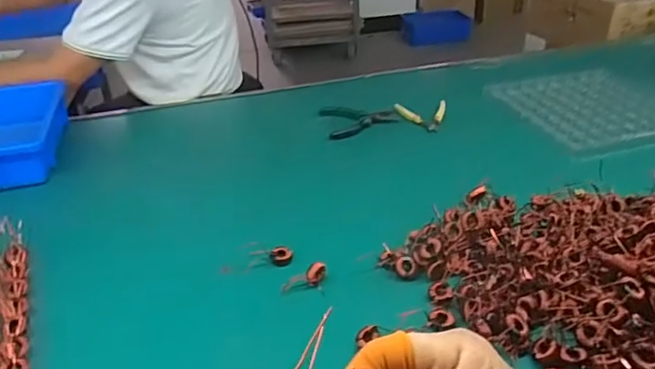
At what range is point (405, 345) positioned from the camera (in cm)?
25.1

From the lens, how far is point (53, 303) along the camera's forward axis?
63.3 cm

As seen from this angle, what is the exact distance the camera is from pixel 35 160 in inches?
35.11

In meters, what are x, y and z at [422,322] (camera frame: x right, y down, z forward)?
(0.098, 0.143, 0.577)

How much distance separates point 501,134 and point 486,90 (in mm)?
195

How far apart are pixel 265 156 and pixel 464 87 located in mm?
436

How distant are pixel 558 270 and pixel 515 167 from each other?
10.33 inches

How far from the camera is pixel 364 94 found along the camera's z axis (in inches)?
43.94

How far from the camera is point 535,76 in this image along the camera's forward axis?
113.9 cm

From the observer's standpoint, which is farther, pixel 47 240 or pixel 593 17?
pixel 593 17

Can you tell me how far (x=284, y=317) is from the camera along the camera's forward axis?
0.62 m

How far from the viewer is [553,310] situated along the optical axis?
555 mm

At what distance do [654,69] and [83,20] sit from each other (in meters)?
1.16

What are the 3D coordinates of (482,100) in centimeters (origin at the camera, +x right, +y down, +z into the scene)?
(30.0, -16.2, 108.3)

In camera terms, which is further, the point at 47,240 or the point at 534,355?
the point at 47,240

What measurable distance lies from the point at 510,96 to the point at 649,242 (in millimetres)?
542

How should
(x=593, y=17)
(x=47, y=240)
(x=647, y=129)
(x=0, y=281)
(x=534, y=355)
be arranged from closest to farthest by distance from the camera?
(x=534, y=355) < (x=0, y=281) < (x=47, y=240) < (x=647, y=129) < (x=593, y=17)

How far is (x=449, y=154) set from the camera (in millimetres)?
913

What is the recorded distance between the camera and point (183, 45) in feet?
3.83

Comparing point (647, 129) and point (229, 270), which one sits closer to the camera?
point (229, 270)

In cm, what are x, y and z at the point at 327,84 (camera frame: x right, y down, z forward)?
(0.1, -20.8, 116.7)

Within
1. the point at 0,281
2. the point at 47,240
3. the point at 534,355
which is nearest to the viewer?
the point at 534,355

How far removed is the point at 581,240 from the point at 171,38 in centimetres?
86.5
